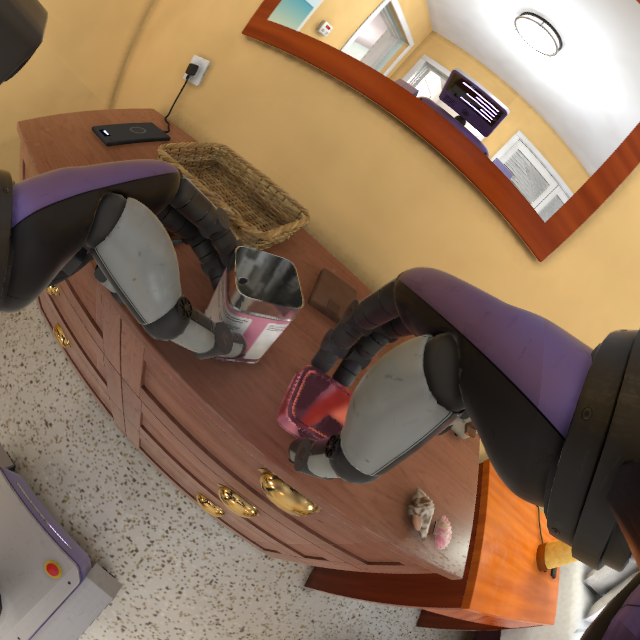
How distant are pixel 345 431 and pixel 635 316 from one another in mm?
768

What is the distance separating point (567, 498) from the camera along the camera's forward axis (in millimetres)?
49

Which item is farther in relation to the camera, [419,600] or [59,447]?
[59,447]

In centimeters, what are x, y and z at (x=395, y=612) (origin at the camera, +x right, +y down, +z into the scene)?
(35.7, 138.4, 80.6)

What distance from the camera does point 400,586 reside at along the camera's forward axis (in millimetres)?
517

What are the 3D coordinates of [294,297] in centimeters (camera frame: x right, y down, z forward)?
(-2.7, -2.4, 30.4)

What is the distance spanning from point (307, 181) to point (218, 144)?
0.730 feet

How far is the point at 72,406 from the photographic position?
0.71m

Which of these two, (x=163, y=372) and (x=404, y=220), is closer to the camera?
(x=163, y=372)

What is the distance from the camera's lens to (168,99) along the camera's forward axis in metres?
0.62

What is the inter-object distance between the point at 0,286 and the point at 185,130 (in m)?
0.84

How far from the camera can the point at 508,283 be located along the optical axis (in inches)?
20.30

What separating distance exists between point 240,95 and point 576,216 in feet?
2.65

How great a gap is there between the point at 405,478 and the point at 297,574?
34.72 inches

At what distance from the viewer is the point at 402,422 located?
0.12 meters

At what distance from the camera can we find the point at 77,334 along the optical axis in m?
0.52

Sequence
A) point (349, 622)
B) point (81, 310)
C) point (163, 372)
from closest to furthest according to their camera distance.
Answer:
1. point (163, 372)
2. point (81, 310)
3. point (349, 622)

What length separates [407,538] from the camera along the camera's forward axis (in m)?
0.30

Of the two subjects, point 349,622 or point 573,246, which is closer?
point 573,246

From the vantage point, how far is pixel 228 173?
21.79 inches

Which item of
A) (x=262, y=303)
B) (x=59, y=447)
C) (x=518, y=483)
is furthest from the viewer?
(x=59, y=447)

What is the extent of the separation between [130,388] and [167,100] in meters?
0.85

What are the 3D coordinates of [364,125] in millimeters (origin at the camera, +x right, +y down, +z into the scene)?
(92, -402, 492)
